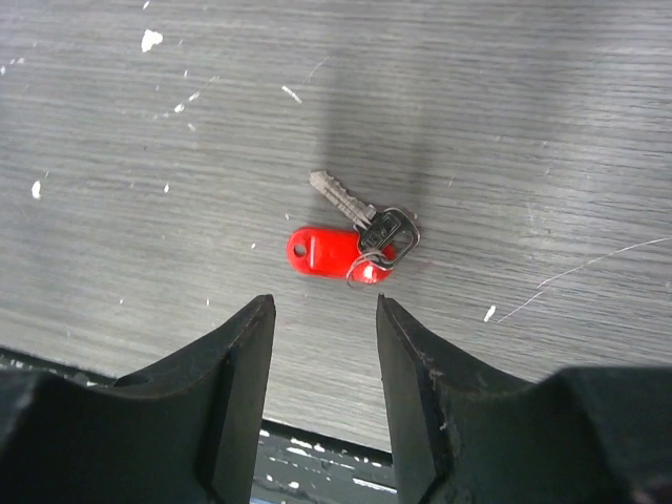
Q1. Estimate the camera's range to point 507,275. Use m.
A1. roughly 0.170 metres

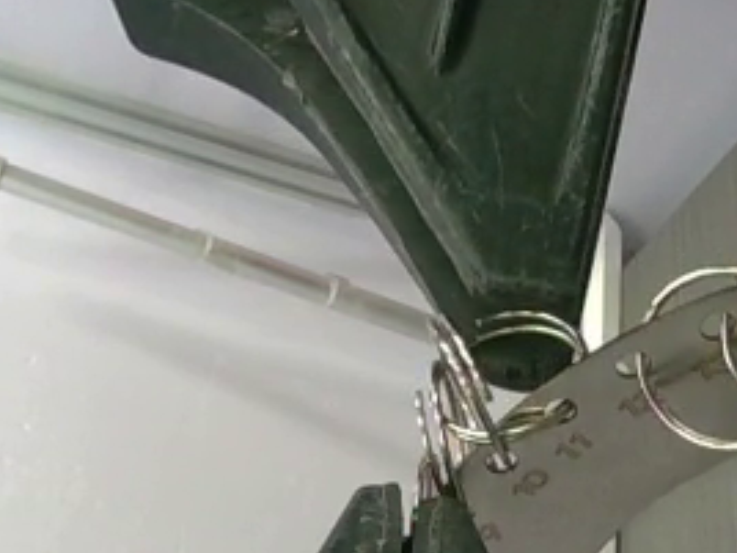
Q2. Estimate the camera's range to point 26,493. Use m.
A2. roughly 0.780 metres

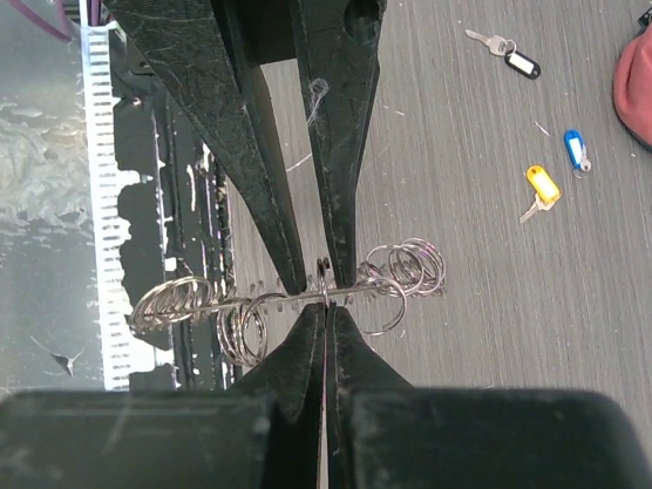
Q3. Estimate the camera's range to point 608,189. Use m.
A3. roughly 0.548 metres

